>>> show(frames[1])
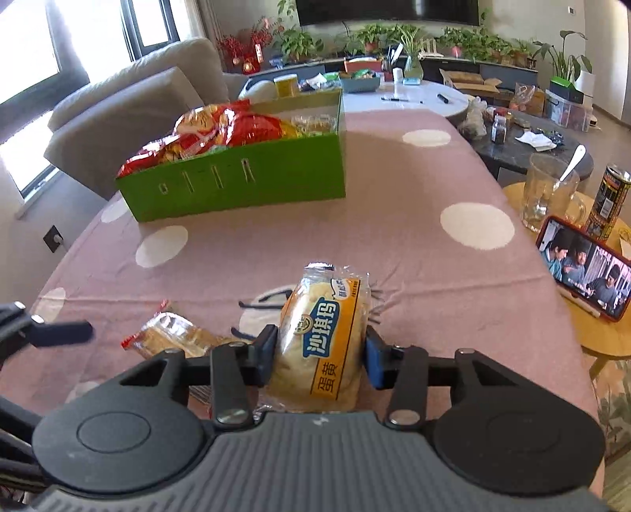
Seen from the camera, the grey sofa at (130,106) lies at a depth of 49.6 cm.
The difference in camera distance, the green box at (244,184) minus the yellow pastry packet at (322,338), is 16.8 cm.
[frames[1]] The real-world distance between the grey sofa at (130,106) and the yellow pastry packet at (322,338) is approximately 69.6 cm.
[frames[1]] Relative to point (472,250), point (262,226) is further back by 6.5 cm.
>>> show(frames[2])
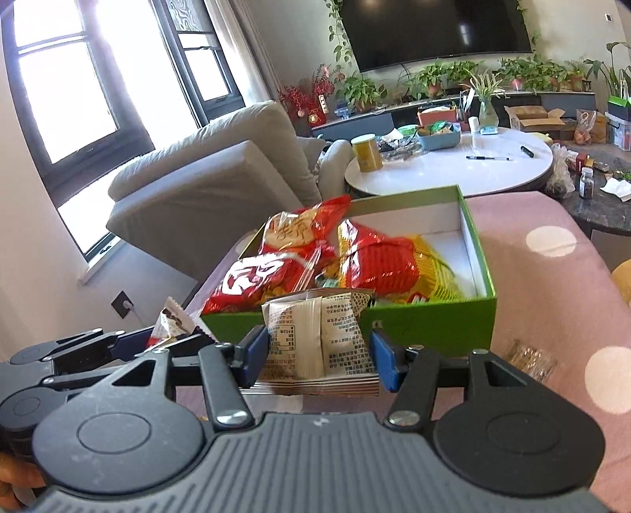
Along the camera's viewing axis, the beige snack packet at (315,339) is 13.0 cm out.
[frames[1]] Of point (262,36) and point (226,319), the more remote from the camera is point (262,36).
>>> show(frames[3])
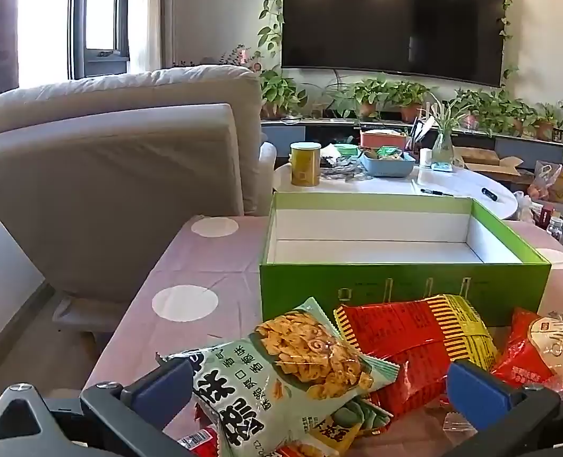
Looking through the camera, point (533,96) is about 258.1 cm away.
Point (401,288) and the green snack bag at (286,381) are 15.9 cm apart.
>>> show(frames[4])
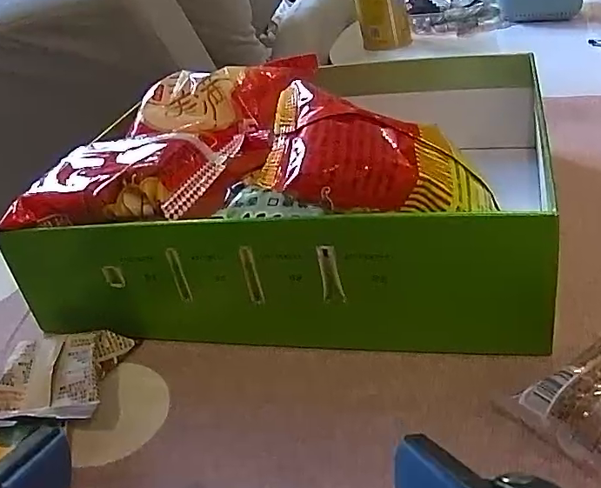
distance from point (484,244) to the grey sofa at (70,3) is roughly 50.9 cm
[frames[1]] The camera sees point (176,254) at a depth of 27.0 cm.
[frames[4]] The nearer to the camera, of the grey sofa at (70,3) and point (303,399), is point (303,399).
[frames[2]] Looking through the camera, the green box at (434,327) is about 20.8 cm away.
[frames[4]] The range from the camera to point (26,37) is 61.4 cm.
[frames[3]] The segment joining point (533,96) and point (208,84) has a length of 294.4 cm.
